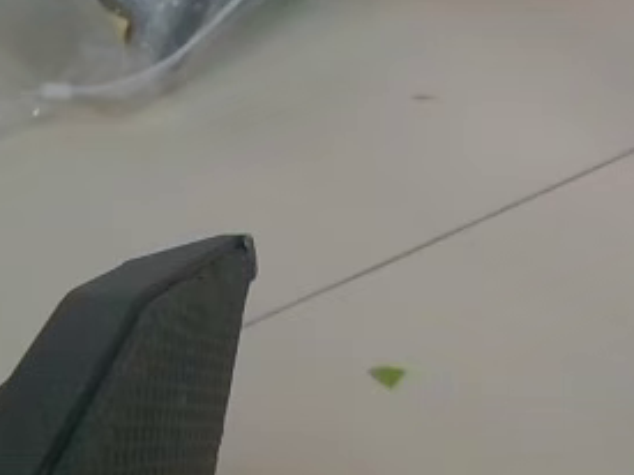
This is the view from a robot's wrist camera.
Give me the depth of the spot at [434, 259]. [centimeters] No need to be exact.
36
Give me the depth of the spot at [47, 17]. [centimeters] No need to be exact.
48
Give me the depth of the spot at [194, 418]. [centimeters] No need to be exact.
9
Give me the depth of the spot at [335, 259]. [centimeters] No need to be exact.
36
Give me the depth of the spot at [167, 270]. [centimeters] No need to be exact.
9
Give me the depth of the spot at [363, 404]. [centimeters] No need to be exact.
30
